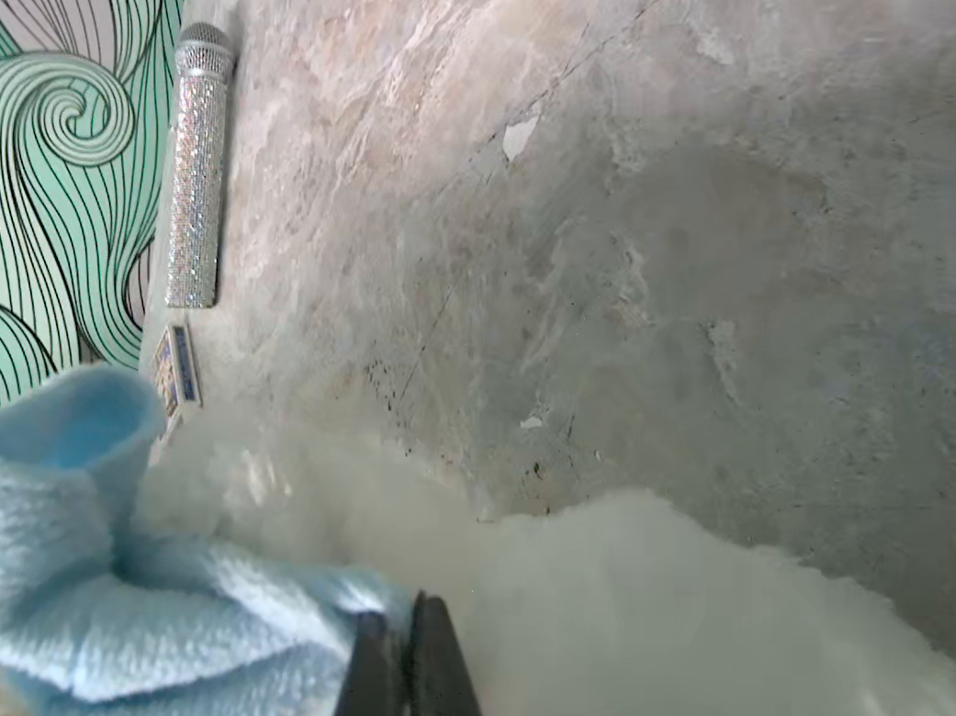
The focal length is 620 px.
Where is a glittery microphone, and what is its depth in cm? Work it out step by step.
Position in the image: (206, 50)
Endpoints: (195, 307), (206, 24)
Size in the image = sqrt((206 - 195)**2 + (307 - 24)**2) = 283 px
Actual size ~ 22.6 cm
Depth = focal length * actual size / size in the image = 620 * 22.6 / 283 = 49.5 cm
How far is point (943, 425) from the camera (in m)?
0.146
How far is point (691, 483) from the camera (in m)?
0.191
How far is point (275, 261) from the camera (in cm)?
44.7
